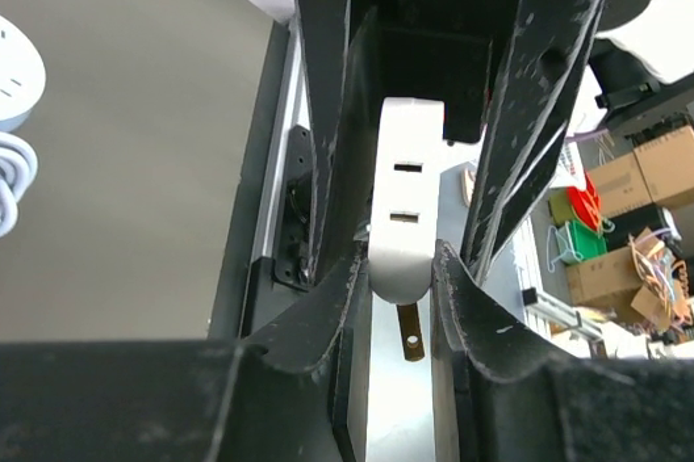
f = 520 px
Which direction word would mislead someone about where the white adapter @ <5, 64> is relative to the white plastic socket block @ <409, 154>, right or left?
right
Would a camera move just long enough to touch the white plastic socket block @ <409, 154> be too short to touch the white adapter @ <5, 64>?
yes
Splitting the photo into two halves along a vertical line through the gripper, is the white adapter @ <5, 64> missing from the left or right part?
right
